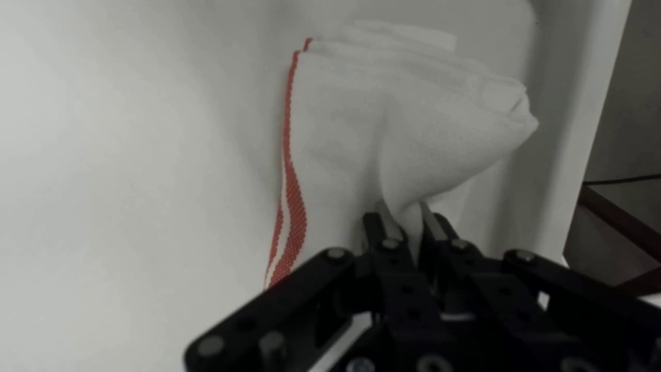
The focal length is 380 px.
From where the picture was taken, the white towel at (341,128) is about 16.4 cm away.
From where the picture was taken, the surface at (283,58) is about 18.5 cm away.
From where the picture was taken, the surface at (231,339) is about 8.5 cm away.
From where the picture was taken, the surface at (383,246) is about 12.9 cm away.
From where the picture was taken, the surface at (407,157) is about 14.7 cm away.
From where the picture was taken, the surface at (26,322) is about 24.5 cm away.
